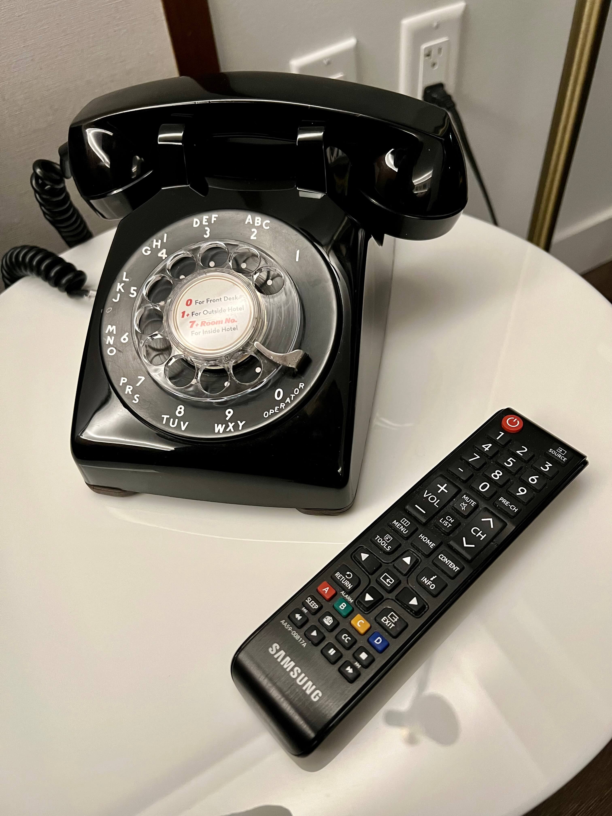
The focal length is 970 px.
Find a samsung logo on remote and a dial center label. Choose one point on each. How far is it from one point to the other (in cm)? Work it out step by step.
Samsung logo on remote: pixel (295, 672), depth ~ 41.4 cm
Dial center label: pixel (213, 314), depth ~ 48.1 cm
Difference across the image ~ 16.5 cm
Depth difference = 48.1 - 41.4 = 6.7 cm
Straight-line distance = sqrt(difference across the image**2 + depth difference**2) = sqrt(16.5**2 + 6.7**2) = 17.8 cm
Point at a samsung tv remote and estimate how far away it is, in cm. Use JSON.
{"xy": [398, 579], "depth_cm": 43.7}
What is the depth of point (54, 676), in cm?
44.2
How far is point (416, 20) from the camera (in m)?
0.712
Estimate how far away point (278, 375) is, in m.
0.475
